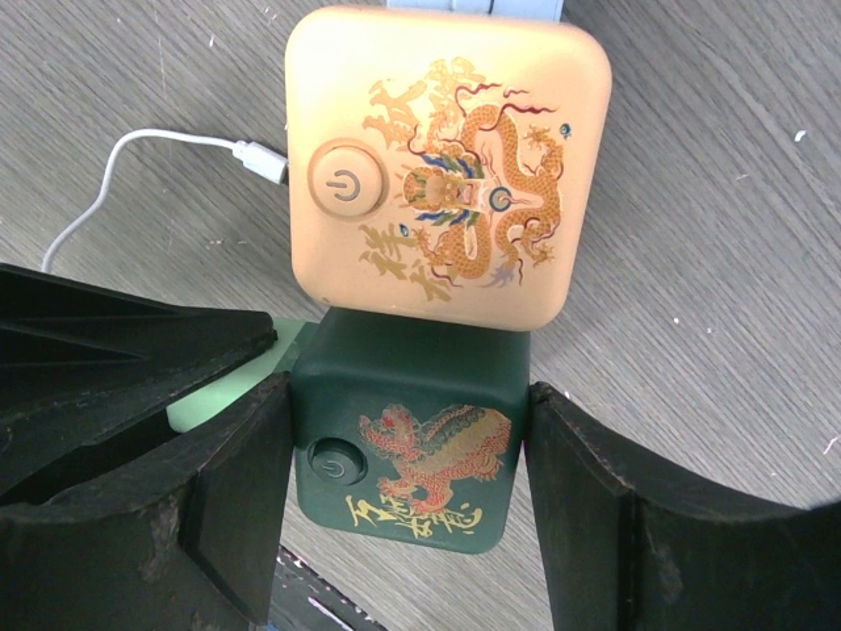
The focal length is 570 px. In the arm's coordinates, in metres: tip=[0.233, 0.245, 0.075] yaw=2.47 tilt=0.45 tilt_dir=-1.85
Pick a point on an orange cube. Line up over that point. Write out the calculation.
Orange cube: at (447, 164)
Where the gripper would land: (411, 391)
Error right in the picture ≈ 0.011 m
Error up in the picture ≈ 0.063 m
Picture right, in the arm's axes = (cos(yaw), sin(yaw)) = (cos(2.47), sin(2.47)) = (-0.783, 0.622)
Picture up, in the arm's axes = (-sin(yaw), cos(yaw)) = (-0.622, -0.783)
Move = error right · picture right + error up · picture up = 0.011 · (-0.783, 0.622) + 0.063 · (-0.622, -0.783) = (-0.048, -0.042) m
Goal = tip + move = (0.233, 0.245) + (-0.048, -0.042) = (0.185, 0.203) m
Length of the move = √((-0.048)² + (-0.042)²) = 0.064 m
Already lined up (within 0.02 m)? 0.064 ≥ 0.02, so no
